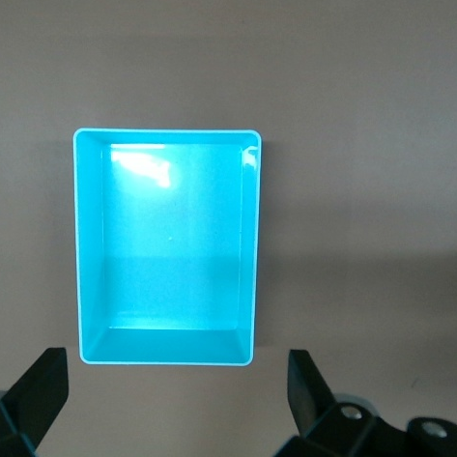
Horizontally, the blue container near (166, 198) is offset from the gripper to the left.
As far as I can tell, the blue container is 59.0 cm from the camera.
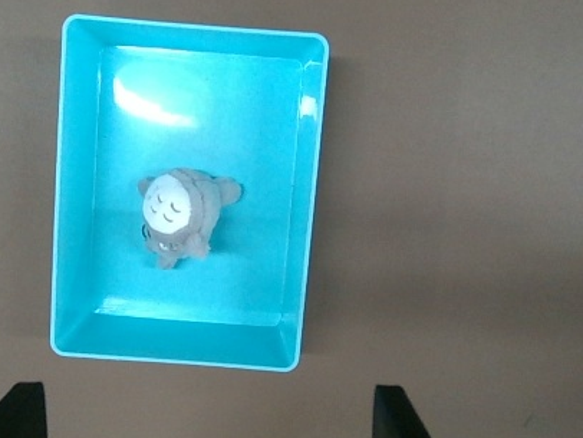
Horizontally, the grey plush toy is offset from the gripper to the left.
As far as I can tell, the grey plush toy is 54.2 cm from the camera.
